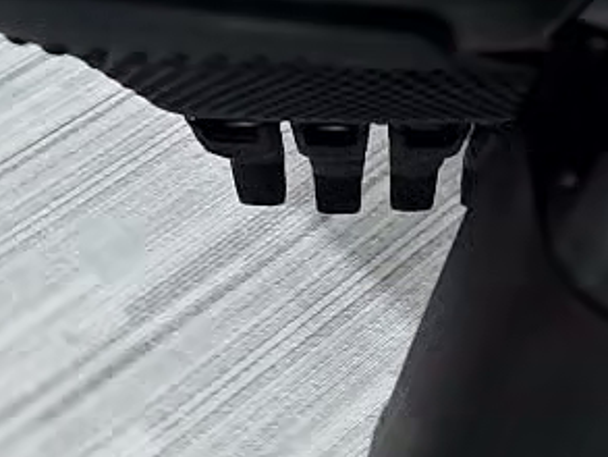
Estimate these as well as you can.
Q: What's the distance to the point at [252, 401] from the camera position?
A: It's about 65.8 cm away.
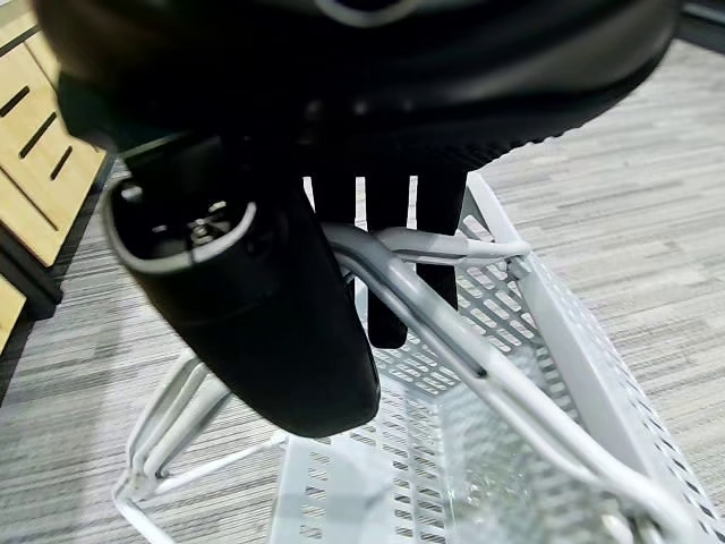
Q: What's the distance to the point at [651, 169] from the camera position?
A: It's about 116.0 cm away.
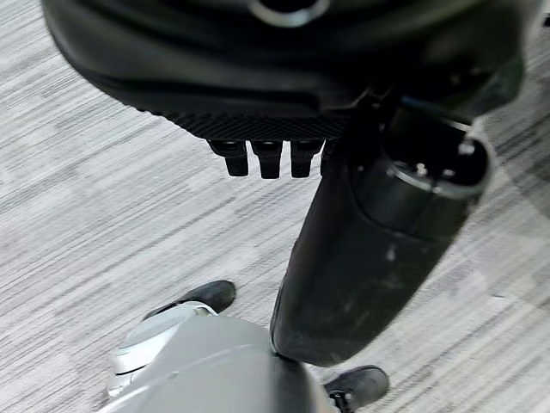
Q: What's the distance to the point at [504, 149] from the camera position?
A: It's about 67.8 cm away.
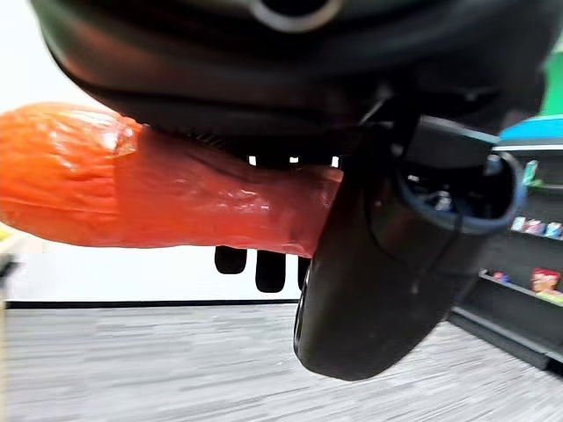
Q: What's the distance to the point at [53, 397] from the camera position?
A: It's about 90.1 cm away.
